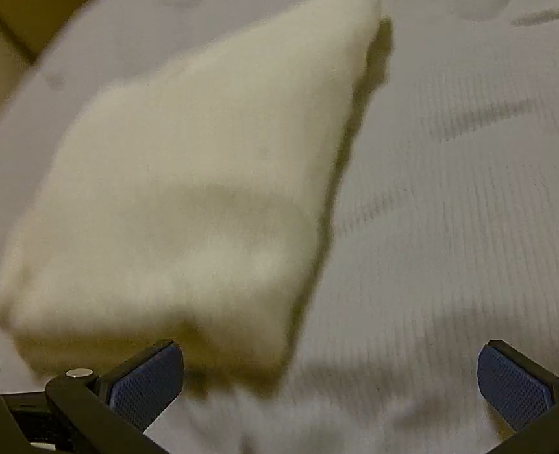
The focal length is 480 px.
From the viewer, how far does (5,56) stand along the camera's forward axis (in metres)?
1.487

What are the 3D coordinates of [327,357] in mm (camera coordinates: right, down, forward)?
(18, 50, 181)

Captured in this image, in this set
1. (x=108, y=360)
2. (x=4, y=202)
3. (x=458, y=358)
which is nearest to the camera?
(x=458, y=358)

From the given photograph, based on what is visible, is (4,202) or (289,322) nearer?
(289,322)

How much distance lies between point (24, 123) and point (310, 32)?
64.1 centimetres

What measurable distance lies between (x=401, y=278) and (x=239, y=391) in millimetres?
81

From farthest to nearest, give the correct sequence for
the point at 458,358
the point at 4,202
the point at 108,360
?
the point at 4,202
the point at 108,360
the point at 458,358

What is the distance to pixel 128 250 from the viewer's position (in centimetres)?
22.2

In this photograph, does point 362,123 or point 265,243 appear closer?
point 265,243

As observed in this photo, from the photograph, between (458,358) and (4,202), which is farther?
(4,202)

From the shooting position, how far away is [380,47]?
0.359m

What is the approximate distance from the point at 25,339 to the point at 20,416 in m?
0.205

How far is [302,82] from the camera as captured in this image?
0.866ft

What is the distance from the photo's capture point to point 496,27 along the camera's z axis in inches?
12.13

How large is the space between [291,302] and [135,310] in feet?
0.217

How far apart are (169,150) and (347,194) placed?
96 millimetres

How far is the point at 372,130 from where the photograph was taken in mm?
286

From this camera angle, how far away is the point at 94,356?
229mm

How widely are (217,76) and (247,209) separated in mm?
128

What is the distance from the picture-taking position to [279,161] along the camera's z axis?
226mm

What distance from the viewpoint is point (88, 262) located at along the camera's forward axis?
0.235 metres

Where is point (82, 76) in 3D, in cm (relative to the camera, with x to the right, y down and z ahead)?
(-32.7, -24.5, 73.0)

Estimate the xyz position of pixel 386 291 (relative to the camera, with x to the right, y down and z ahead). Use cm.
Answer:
(4.3, 2.6, 19.2)
